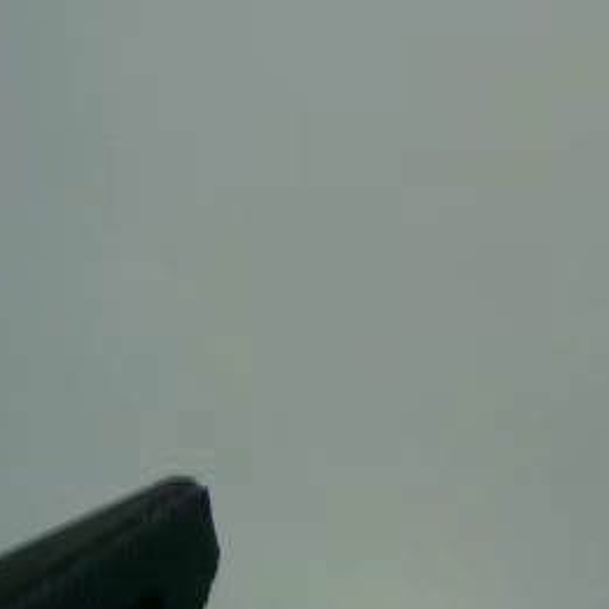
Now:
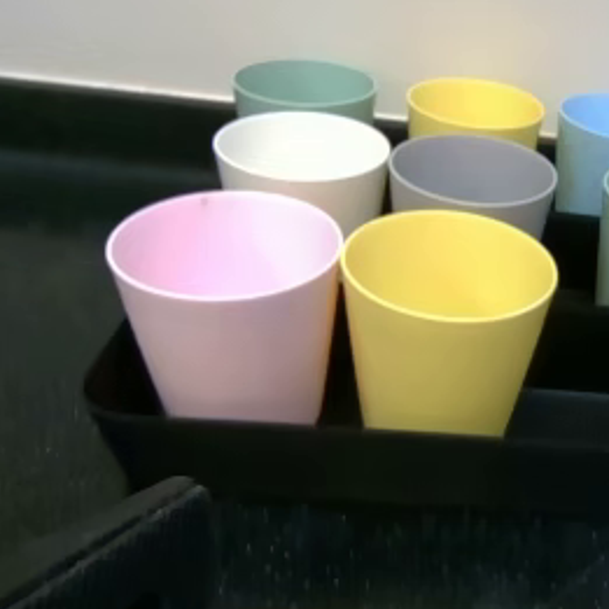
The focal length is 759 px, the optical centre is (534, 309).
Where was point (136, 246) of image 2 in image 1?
out of view
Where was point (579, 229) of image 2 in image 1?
out of view
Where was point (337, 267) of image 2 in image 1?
out of view
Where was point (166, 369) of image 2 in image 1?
out of view
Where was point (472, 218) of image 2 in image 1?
out of view
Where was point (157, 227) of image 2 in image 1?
out of view
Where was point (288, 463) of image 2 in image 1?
out of view
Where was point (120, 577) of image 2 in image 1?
on the gripper
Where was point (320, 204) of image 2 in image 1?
out of view
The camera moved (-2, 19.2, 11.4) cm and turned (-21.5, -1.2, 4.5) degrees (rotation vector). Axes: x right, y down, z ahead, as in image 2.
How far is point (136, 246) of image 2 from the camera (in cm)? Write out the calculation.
Match in image 1: out of view, so can't triangulate
Estimated depth ≈ 25.4 cm
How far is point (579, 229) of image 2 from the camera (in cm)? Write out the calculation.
Match in image 1: out of view, so can't triangulate
Estimated depth ≈ 40.2 cm
